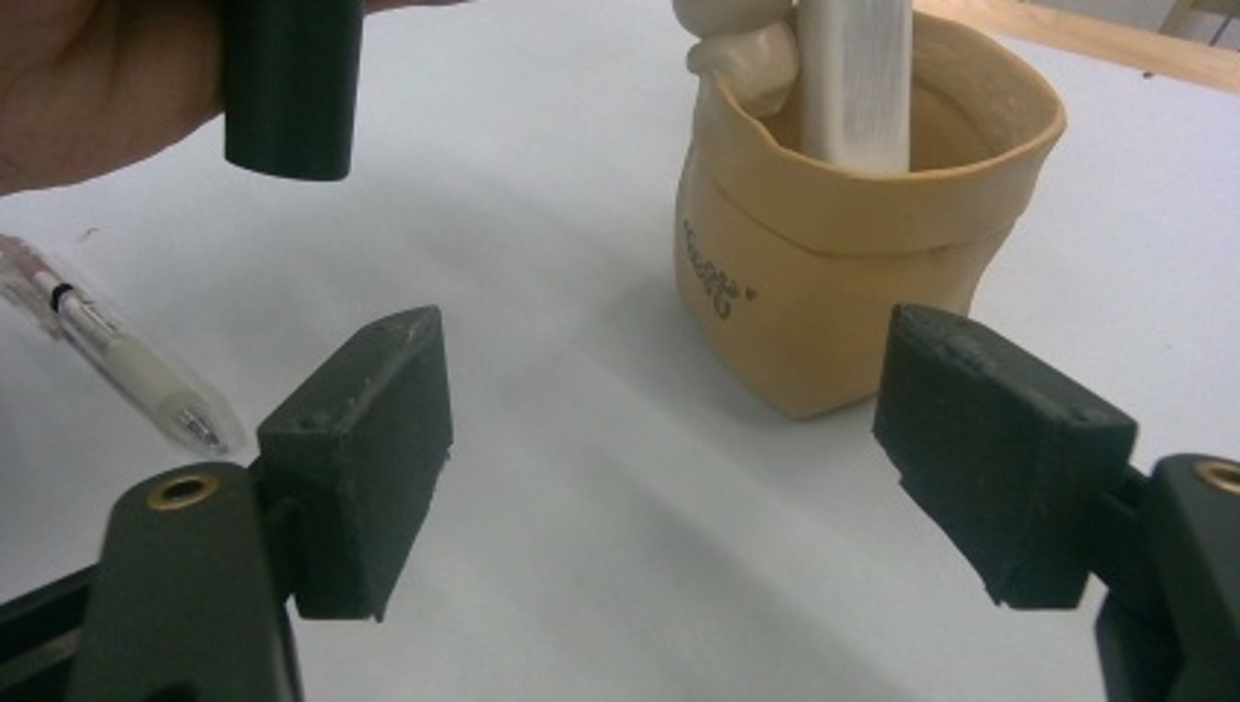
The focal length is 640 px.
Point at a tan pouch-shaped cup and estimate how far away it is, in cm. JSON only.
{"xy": [814, 241], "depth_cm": 12.3}
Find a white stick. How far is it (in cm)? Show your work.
Position in the image: (855, 33)
Endpoints: (805, 86), (908, 86)
Apparent size = 908 - 805 = 103 px
Real size ≈ 2.2 cm
Distance = focal length · real size / apparent size = 640 · 2.2 / 103 = 13.7 cm
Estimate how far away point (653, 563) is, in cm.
14.5
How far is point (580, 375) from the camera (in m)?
0.182
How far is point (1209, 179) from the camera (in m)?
0.228
